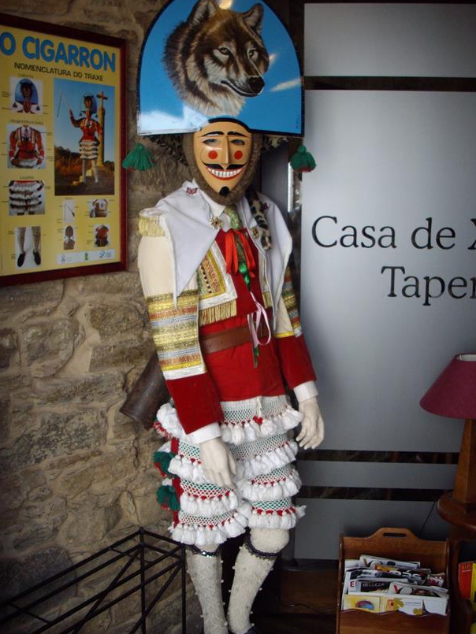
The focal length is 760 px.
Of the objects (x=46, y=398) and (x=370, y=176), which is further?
(x=370, y=176)

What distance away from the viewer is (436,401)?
237cm

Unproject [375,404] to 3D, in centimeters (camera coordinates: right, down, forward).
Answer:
(48, 31, 267)

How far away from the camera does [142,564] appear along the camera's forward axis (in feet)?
7.27

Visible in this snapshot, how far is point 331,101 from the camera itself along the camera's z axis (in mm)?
2499

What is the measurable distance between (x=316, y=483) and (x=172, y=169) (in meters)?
1.21

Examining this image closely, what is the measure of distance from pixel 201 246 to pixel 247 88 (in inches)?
16.9

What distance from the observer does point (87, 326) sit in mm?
2129

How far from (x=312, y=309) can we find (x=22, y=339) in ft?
3.45

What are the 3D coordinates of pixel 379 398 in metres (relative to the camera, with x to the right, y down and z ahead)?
(0.49, 0.28, 2.66)

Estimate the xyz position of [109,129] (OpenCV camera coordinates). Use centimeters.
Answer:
(-35, -51, 209)

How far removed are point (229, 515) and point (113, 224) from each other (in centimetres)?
88

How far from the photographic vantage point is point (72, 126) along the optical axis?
197cm

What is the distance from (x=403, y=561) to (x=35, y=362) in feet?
4.68

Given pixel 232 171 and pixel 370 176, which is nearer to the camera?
pixel 232 171

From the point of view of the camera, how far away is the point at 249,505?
7.16ft

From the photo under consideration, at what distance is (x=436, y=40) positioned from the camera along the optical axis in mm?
2462

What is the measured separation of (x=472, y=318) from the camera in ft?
8.55

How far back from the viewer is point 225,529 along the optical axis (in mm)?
2109

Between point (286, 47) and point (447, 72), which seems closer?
point (286, 47)

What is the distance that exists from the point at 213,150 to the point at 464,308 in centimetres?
111
